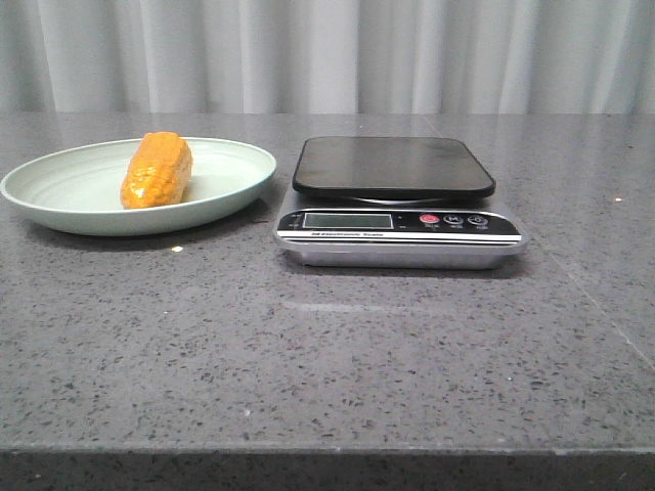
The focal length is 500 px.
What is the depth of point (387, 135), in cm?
84.8
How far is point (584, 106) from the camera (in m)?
0.78
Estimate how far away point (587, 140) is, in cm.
77.8
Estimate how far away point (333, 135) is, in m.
0.78
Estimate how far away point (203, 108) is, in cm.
81.6
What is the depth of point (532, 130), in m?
0.85
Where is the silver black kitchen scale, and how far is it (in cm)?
(393, 203), 33.1 cm
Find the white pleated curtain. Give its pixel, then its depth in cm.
(57, 56), 73.6 cm
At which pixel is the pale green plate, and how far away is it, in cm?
(78, 188), 42.5 cm
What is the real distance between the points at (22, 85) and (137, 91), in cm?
17.3
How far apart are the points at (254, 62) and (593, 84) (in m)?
0.51
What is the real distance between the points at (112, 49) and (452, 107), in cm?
54.3
